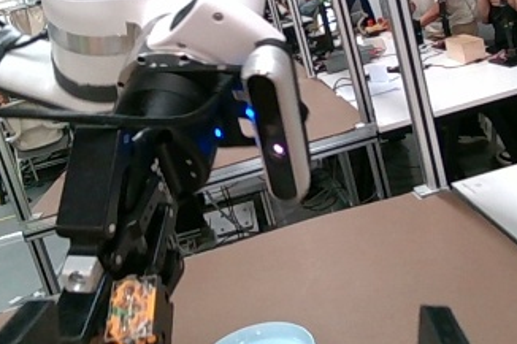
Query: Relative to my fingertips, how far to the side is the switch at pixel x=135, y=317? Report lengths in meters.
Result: Maybe 0.089 meters left.
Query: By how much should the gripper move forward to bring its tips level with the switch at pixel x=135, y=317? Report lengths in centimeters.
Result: 24.4 centimeters from the fingertips.
